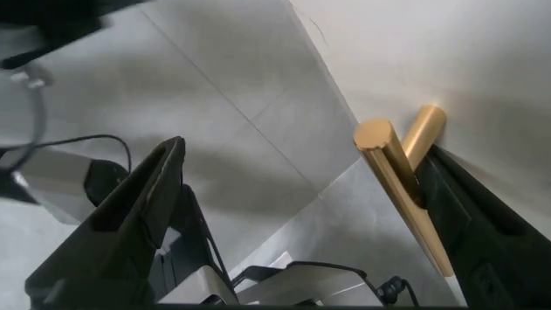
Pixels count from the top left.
### The spot at [541, 179] — depth (cm)?
It's roughly 22.3 centimeters from the lens.

### The spot at [467, 148] — depth (cm)?
It's roughly 27.9 centimeters from the lens.

### The spot at [92, 118] — depth (cm)?
It's roughly 68.7 centimeters from the lens.

### The spot at [100, 120] — depth (cm)?
It's roughly 69.7 centimeters from the lens.

